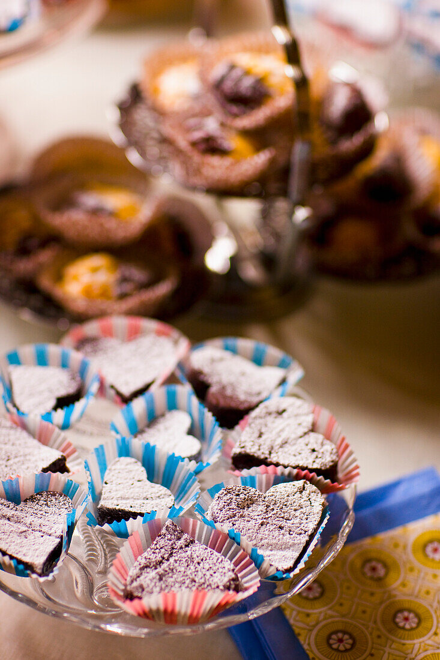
(1) What's the range from the camera to the blue striped paper liner at pixel (242, 540)?
Solution: 40.1 cm.
(2) Which of the spot at pixel (47, 351) and the muffin at pixel (105, 285) is at the greater distance from the camera?
Solution: The muffin at pixel (105, 285).
(3) Tell me the distance between the camera and the muffin paper case at pixel (187, 597).
Solution: 37.9 cm.
(4) Depth of the heart shaped mini cake at pixel (179, 566) from the viewer?
Solution: 39.6 cm.
